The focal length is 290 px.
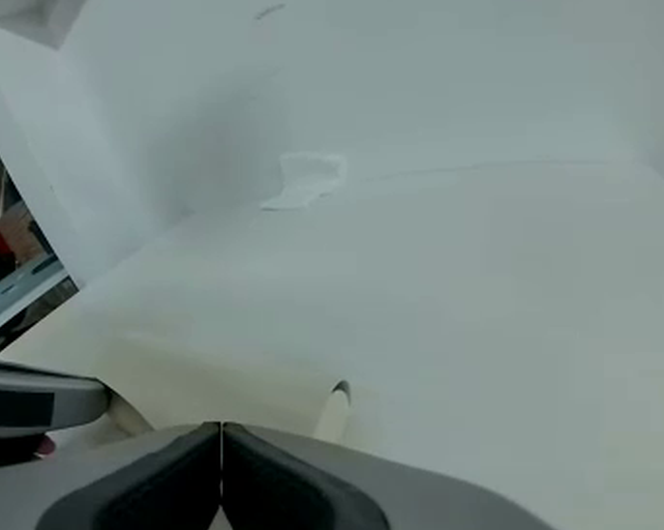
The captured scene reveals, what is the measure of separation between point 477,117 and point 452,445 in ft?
1.22

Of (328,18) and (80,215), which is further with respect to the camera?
(80,215)

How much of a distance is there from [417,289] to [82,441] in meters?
0.27

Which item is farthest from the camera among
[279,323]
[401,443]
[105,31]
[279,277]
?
[105,31]

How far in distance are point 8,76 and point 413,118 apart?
0.88 meters

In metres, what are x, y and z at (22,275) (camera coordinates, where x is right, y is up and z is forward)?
(-1.395, -0.036, 0.849)

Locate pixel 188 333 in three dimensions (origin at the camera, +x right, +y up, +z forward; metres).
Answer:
(-0.123, -0.062, 0.231)

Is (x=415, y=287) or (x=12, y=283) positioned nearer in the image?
(x=415, y=287)

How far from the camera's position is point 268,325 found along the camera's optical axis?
0.22m

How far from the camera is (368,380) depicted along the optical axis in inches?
6.37

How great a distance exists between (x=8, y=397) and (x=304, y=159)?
18.45 inches

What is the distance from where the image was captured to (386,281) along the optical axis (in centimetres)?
23.8

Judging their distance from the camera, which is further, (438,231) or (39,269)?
(39,269)

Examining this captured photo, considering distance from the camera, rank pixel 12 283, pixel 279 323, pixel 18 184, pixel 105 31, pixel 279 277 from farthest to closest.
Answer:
pixel 12 283
pixel 18 184
pixel 105 31
pixel 279 277
pixel 279 323

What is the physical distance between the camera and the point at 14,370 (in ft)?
0.29

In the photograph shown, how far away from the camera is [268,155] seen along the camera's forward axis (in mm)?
484

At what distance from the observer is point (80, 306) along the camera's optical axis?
0.34 metres

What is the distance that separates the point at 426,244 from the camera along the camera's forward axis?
0.880 feet

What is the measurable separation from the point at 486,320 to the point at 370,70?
33.8 centimetres

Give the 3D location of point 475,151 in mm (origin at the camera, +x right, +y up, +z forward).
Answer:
(191, 144, 379)

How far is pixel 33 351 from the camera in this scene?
9.81 inches

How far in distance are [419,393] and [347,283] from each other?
11.5cm

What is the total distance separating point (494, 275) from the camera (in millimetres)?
214
